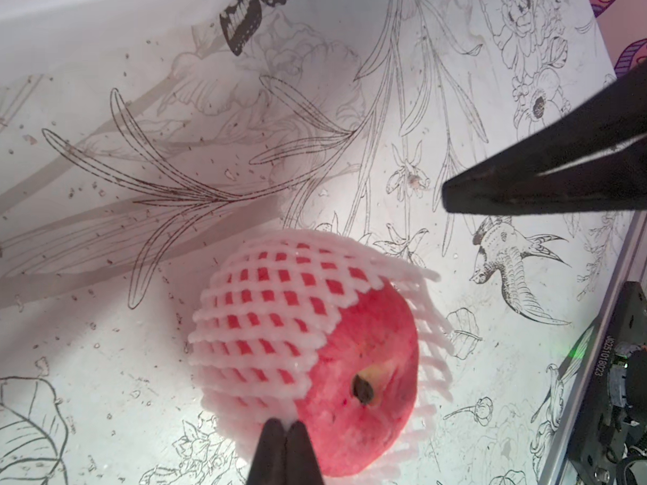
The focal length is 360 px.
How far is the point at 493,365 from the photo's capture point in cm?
28.4

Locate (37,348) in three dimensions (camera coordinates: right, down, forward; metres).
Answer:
(-0.106, 0.037, 0.122)

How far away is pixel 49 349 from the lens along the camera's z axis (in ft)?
0.41

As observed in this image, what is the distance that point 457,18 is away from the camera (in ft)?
0.91

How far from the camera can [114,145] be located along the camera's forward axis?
13.9cm

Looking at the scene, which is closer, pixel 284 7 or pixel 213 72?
pixel 213 72

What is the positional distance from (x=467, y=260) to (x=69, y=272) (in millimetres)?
245

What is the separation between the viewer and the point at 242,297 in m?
0.11

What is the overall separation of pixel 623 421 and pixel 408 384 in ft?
1.20

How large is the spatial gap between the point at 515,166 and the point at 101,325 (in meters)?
0.15

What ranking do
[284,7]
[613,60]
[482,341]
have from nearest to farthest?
[284,7] < [482,341] < [613,60]

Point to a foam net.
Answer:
(263, 313)

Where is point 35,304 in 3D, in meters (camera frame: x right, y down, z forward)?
(-0.107, 0.022, 0.122)

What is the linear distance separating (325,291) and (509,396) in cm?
25.5

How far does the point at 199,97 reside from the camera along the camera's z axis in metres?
0.16

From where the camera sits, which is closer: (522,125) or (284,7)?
(284,7)

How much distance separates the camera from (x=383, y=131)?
0.23 meters

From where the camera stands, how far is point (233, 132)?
0.557 ft
